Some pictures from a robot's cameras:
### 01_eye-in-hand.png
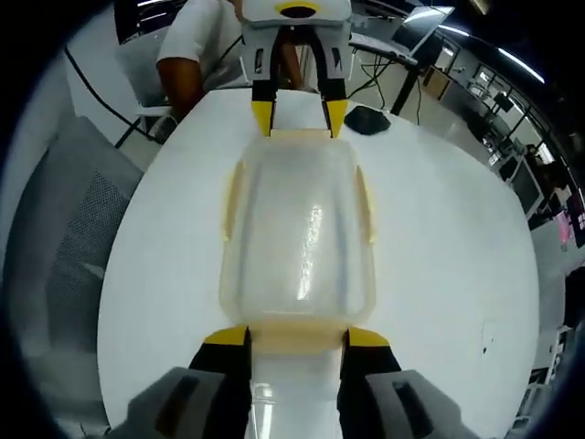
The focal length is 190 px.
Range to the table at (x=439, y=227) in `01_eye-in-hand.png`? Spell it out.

nine inches

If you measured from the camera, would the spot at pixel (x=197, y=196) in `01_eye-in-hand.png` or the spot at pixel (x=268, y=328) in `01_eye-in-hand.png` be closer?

the spot at pixel (x=268, y=328) in `01_eye-in-hand.png`

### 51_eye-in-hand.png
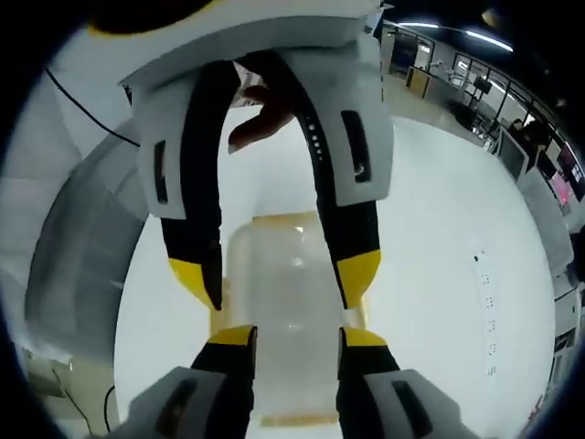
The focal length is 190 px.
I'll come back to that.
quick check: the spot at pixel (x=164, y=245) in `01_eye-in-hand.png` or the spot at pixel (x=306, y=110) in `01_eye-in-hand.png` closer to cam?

the spot at pixel (x=164, y=245) in `01_eye-in-hand.png`

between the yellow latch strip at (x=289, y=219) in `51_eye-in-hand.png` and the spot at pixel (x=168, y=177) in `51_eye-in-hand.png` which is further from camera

the yellow latch strip at (x=289, y=219) in `51_eye-in-hand.png`

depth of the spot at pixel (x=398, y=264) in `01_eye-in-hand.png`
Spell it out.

eight inches

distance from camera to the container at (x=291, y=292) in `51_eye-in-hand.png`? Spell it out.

eight inches

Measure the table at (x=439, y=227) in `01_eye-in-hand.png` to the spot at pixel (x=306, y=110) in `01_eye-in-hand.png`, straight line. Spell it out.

twelve inches

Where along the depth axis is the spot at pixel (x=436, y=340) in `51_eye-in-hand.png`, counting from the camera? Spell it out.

seven inches

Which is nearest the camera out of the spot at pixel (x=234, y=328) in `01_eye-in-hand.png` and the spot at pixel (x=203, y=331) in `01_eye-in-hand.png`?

the spot at pixel (x=234, y=328) in `01_eye-in-hand.png`

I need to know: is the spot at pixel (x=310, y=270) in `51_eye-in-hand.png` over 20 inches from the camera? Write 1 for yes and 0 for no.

0

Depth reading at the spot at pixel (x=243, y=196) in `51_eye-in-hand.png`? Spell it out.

twelve inches

